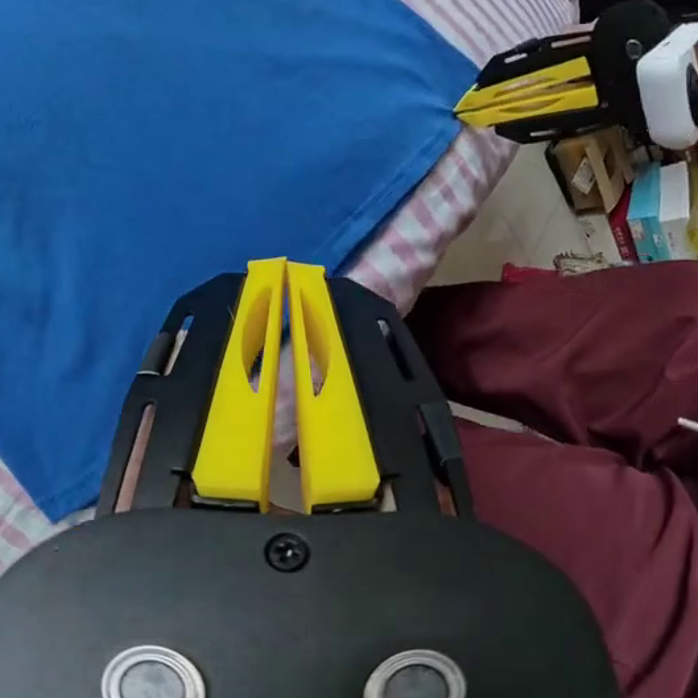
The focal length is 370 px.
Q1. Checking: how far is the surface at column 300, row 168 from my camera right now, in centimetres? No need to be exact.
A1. Depth: 29 centimetres.

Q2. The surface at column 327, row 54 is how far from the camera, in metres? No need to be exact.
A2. Its depth is about 0.28 metres.

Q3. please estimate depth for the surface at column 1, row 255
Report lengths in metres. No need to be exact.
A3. Approximately 0.19 metres.

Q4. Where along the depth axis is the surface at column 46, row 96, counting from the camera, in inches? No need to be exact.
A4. Roughly 7 inches.

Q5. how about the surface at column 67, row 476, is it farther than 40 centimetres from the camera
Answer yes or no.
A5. no

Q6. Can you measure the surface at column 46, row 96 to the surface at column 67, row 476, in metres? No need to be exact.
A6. Approximately 0.31 metres.

